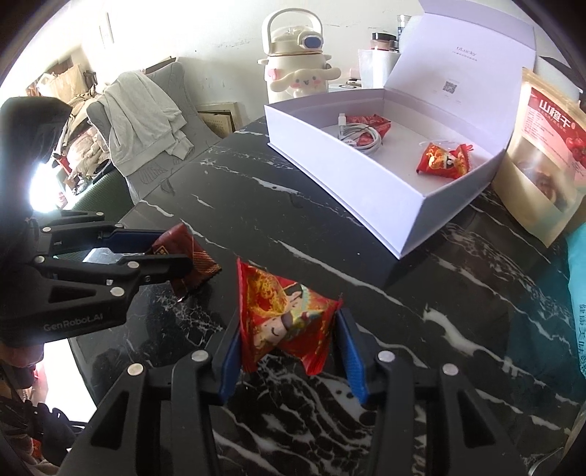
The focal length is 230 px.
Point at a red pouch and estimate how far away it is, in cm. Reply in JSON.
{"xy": [284, 314], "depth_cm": 9.9}
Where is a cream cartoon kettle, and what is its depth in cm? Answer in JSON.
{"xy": [297, 70], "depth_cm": 22.1}
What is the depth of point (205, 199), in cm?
21.3
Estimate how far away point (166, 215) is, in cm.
20.6
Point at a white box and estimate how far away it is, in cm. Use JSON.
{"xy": [412, 96], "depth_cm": 23.9}
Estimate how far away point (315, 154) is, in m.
0.185
